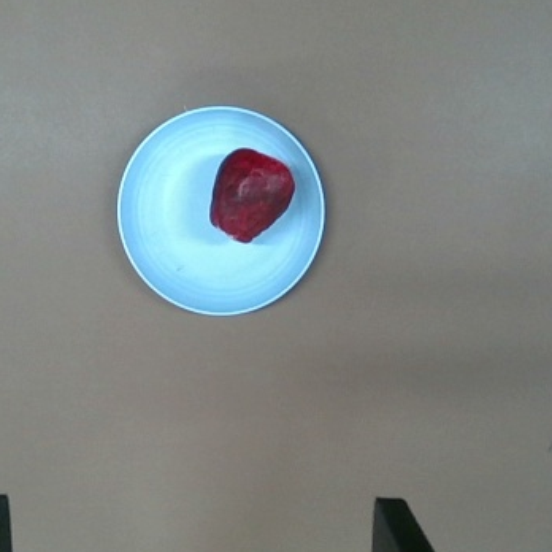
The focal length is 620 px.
From one position equally far from both, which of the blue plate @ (x=180, y=240) or the apple would only fit entirely in the frame at a wider zoom? the blue plate
To describe the blue plate @ (x=180, y=240) compared to the apple in real life, which word is accurate, bigger or smaller? bigger
If this photo were flipped top-to-bottom, on which side of centre would the blue plate @ (x=180, y=240) be: left or right? left
